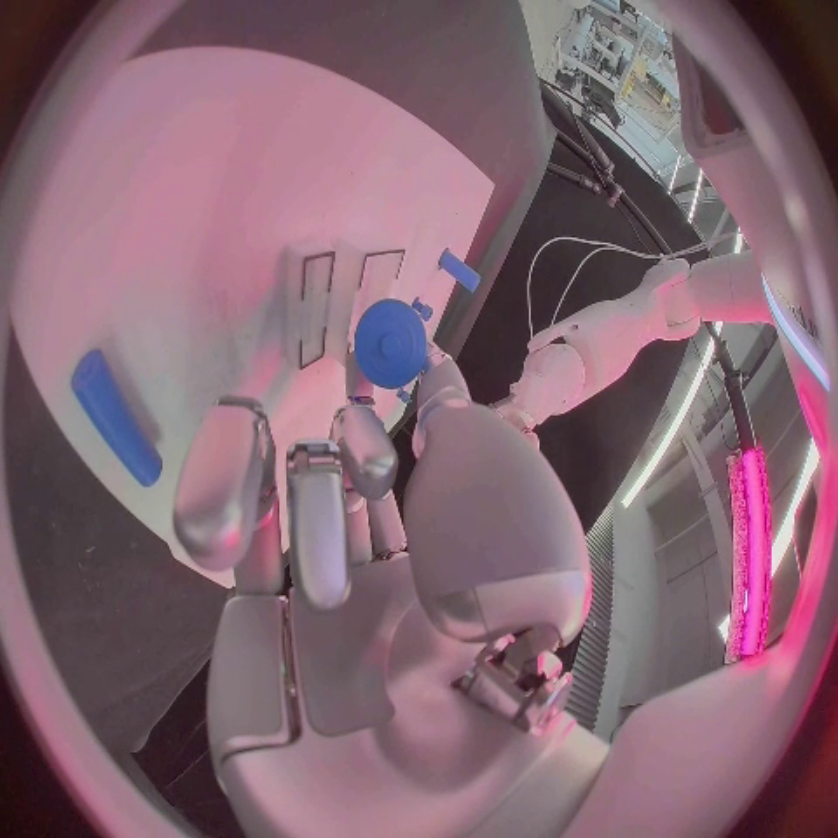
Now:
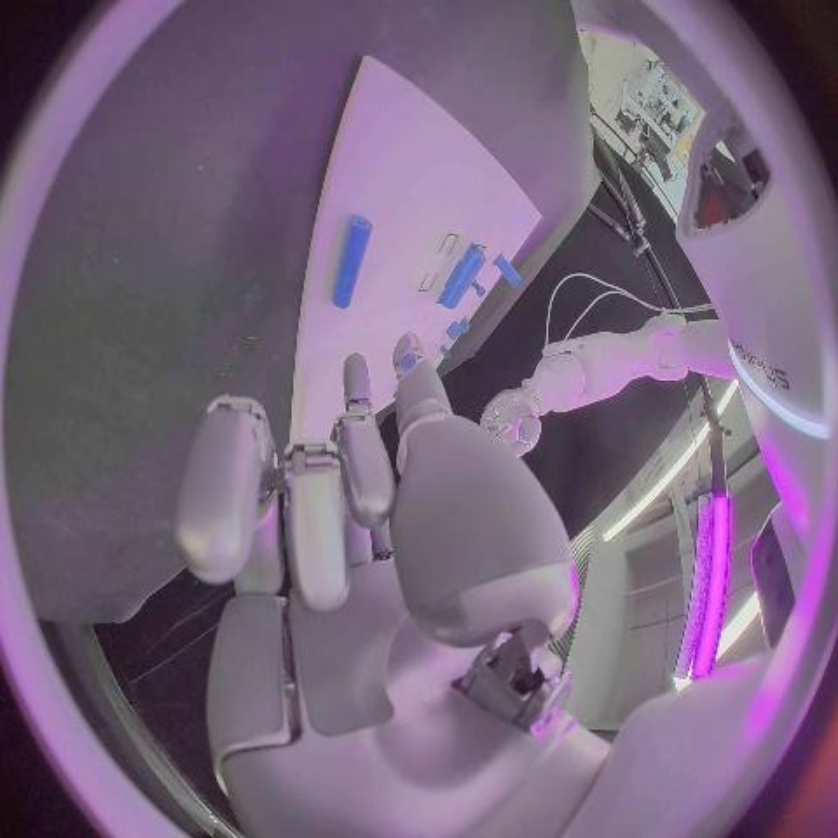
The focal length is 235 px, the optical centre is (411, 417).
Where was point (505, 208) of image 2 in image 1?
[432, 182]
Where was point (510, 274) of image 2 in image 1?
[466, 276]
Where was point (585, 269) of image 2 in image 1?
[562, 233]
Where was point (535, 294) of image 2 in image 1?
[505, 282]
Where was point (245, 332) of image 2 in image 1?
[81, 554]
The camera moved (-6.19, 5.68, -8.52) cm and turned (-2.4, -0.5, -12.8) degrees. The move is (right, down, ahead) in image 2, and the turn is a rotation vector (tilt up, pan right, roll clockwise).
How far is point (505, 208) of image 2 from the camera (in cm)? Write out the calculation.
Match in image 1: (432, 182)
Lens distortion: too large to triangulate
Estimated depth ~ 22.2 cm
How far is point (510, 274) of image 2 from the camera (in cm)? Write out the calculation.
Match in image 1: (466, 276)
Lens distortion: too large to triangulate
Estimated depth ~ 29.2 cm
